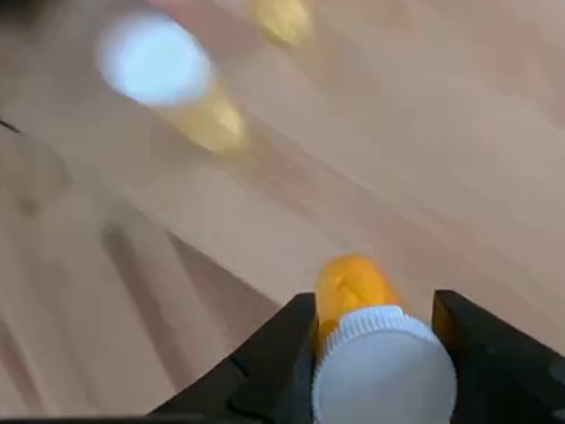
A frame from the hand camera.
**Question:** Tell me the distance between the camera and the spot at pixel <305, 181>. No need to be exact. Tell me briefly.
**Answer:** About 20 cm from the camera.

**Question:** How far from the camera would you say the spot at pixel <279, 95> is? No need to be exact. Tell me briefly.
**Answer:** Its depth is about 21 cm.

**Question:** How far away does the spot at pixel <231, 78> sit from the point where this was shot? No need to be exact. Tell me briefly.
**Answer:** About 21 cm from the camera.

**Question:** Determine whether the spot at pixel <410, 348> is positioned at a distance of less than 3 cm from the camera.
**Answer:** nope

